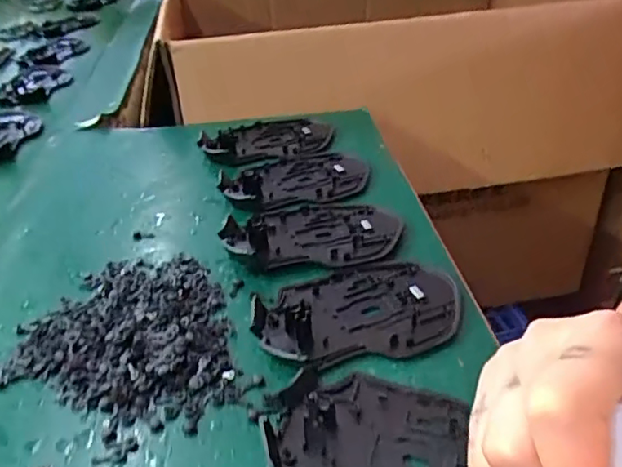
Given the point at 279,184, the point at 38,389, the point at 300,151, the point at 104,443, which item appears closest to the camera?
the point at 104,443

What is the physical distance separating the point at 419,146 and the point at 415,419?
1.312ft

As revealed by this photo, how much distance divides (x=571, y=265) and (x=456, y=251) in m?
0.182

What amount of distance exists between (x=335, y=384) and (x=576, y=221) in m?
0.592

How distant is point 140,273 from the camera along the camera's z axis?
0.353m

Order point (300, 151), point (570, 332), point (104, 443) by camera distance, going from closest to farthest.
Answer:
point (570, 332) < point (104, 443) < point (300, 151)

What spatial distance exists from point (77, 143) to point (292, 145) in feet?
0.633

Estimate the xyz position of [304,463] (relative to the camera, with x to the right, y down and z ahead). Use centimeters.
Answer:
(-0.3, 9.5, 24.2)

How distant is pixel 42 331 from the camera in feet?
1.025

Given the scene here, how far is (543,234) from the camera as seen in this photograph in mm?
758

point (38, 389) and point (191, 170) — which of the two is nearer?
point (38, 389)

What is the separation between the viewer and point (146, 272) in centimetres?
35.4

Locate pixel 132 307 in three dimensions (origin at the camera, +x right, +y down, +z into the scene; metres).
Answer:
(-0.098, 0.041, 0.320)

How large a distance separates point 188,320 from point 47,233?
152 millimetres

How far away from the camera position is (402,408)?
10.47 inches

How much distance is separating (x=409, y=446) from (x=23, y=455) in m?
0.166

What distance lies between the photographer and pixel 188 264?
0.360m

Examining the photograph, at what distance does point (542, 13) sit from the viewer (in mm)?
580

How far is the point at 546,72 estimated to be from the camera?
0.635 metres

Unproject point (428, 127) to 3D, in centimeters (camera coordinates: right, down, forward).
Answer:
(12.2, -11.1, 60.9)

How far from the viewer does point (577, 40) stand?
62.7cm

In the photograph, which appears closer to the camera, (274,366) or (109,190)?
(274,366)

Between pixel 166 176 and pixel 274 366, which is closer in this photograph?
pixel 274 366
